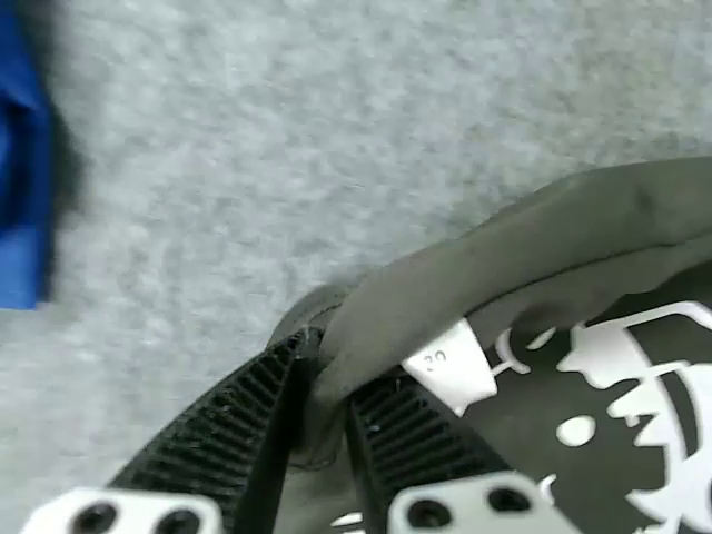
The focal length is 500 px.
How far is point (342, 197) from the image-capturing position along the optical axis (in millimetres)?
169

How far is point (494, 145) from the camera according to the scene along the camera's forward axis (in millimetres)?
167

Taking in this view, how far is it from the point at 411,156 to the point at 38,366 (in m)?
0.14

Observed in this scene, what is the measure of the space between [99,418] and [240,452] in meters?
0.11

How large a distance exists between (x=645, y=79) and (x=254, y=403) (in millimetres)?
159

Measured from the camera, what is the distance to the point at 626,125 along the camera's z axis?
16.6 centimetres

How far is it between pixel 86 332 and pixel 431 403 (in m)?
0.13

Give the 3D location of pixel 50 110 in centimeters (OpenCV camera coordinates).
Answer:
(-9.7, -5.0, 16.8)

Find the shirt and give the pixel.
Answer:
(533, 250)

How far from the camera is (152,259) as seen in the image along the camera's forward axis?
170 millimetres

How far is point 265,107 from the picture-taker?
167mm

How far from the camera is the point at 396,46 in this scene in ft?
0.54

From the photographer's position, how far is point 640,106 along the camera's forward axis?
166 mm

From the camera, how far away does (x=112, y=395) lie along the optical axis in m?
0.17

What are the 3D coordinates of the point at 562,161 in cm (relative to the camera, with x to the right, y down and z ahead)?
(7.2, -3.3, 16.7)
